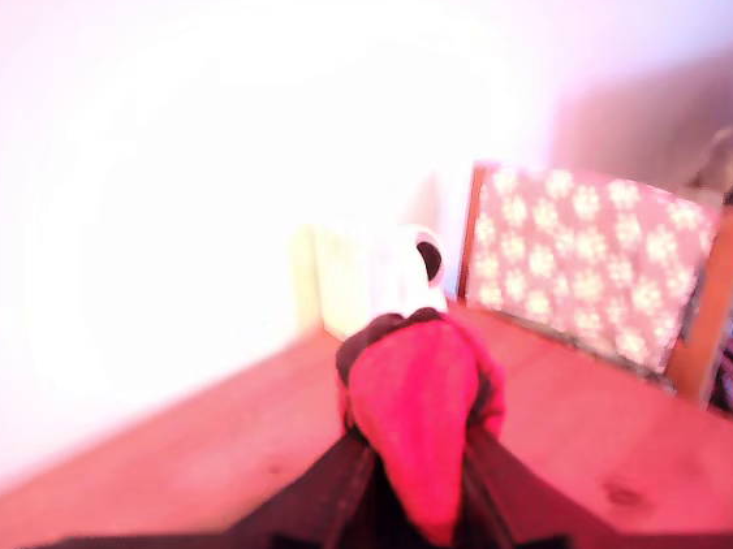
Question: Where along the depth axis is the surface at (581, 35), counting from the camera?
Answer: The camera is 87.0 cm from the surface at (581, 35).

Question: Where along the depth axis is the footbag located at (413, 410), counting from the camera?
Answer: The camera is 10.0 cm from the footbag located at (413, 410).

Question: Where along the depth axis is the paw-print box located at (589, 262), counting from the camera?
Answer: The camera is 62.5 cm from the paw-print box located at (589, 262).

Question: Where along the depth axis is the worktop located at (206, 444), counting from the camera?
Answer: The camera is 56.8 cm from the worktop located at (206, 444).

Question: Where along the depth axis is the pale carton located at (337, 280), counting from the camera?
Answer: The camera is 66.9 cm from the pale carton located at (337, 280).

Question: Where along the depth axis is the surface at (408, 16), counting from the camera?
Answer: The camera is 65.1 cm from the surface at (408, 16).

